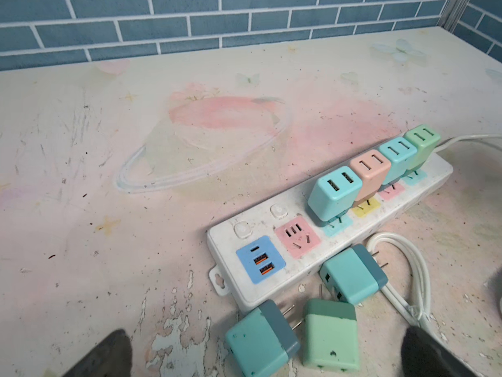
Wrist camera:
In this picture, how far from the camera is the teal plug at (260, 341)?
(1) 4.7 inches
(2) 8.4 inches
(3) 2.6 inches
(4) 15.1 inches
(2) 8.4 inches
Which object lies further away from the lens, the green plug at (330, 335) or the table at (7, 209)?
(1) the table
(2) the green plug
(1) the table
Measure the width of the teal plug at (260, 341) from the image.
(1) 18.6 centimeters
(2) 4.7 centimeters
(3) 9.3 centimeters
(2) 4.7 centimeters
